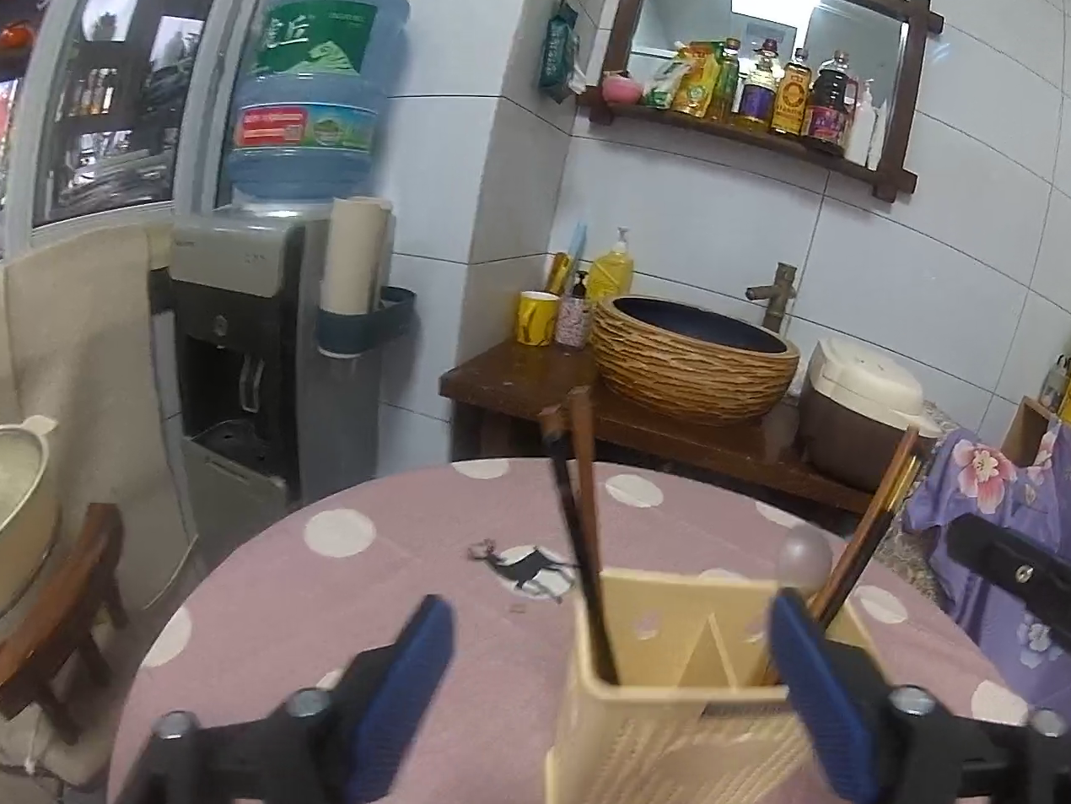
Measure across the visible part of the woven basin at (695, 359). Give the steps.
Real size: about 35.5 cm
Edge pixels: (587, 340), (787, 390)
Size in pixels = sqrt((787 - 587)^2 + (390 - 340)^2) = 206 px
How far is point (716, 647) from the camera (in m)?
0.24
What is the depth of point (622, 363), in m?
0.83
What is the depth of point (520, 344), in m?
1.06
